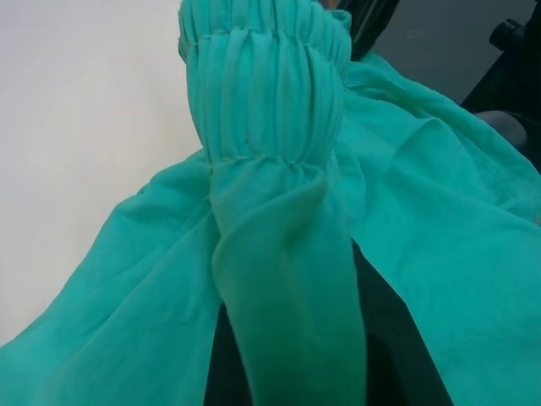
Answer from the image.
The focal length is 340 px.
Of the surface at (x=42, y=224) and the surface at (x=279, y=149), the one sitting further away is the surface at (x=42, y=224).
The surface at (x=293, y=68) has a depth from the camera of 6.6 centimetres.
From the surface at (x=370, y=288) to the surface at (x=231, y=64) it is 5.3 centimetres.
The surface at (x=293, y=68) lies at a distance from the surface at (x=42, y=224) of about 20.1 centimetres.
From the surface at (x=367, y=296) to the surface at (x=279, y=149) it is 3.4 centimetres.
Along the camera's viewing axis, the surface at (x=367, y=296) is 6.7 centimetres out.
